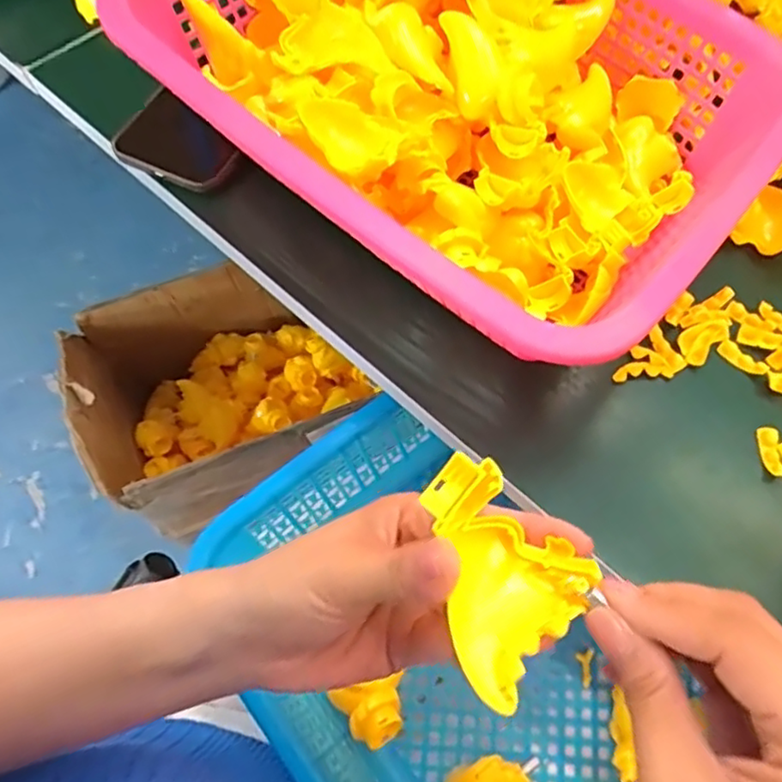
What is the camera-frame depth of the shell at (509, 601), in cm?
21.5
